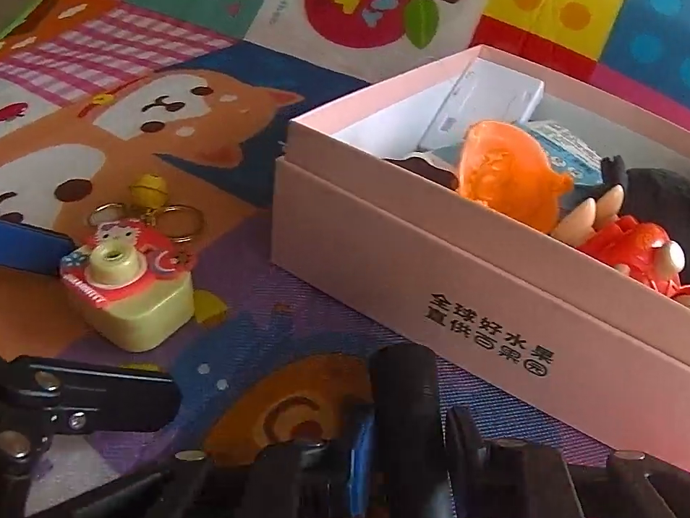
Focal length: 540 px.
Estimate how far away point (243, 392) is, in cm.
17.9
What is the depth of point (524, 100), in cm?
30.3
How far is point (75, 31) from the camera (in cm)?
43.5
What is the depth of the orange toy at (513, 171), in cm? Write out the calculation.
Actual size ≈ 4.8 cm
Opposite edges: (462, 148), (563, 194)
Size in the image = √((563 - 462)² + (194 - 148)²) = 111 px
Depth = focal length · actual size / size in the image = 540 · 4.8 / 111 = 23.4 cm
